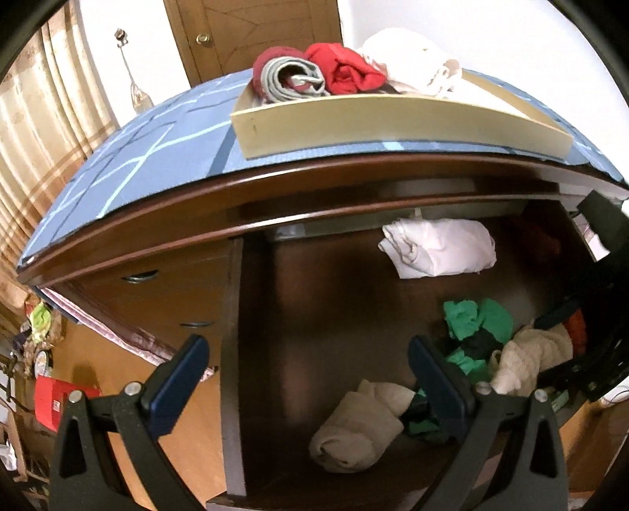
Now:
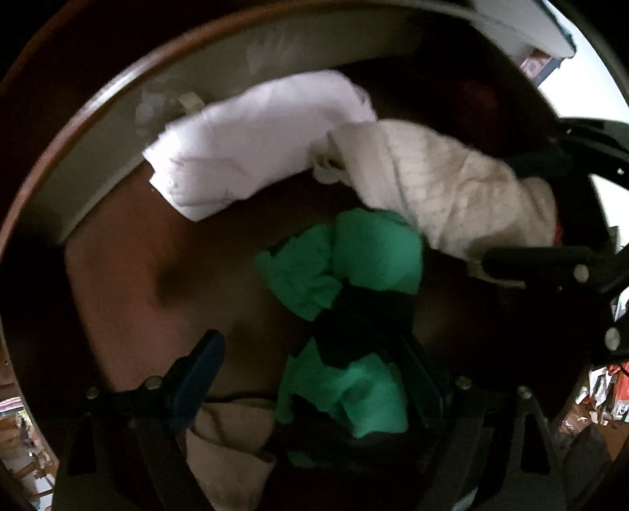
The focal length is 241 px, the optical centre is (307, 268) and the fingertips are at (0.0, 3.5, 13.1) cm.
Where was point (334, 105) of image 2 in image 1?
[479, 242]
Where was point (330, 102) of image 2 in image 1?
[478, 240]
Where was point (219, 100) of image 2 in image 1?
[428, 219]
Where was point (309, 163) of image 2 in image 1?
[464, 269]
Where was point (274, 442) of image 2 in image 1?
[407, 414]
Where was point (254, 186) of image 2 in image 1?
[439, 272]
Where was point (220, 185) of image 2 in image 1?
[427, 263]
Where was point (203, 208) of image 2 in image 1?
[411, 272]
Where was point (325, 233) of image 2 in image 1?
[476, 304]
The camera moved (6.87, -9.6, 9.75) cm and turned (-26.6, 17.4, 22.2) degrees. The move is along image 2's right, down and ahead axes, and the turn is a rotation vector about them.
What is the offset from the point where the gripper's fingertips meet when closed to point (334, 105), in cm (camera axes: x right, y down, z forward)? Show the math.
In image 1: (479, 242)
Lens distortion: too large to triangulate
Estimated depth: about 12.1 cm
Right of the camera: about 1.6 cm
Down from the camera: about -9.9 cm
From the fingertips = (right, down, depth) - fingertips = (1.6, -9.9, 12.1) - (0.0, 3.5, 13.1) = (1.6, -13.4, -1.0) cm
Between the fingers? no
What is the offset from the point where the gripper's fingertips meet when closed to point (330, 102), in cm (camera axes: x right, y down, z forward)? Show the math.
In image 1: (478, 240)
Lens distortion: too large to triangulate
Estimated depth: about 12.1 cm
Right of the camera: about 1.4 cm
Down from the camera: about -10.2 cm
From the fingertips = (right, down, depth) - fingertips = (1.4, -10.2, 12.1) - (0.0, 3.5, 13.1) = (1.4, -13.7, -1.0) cm
Between the fingers? no
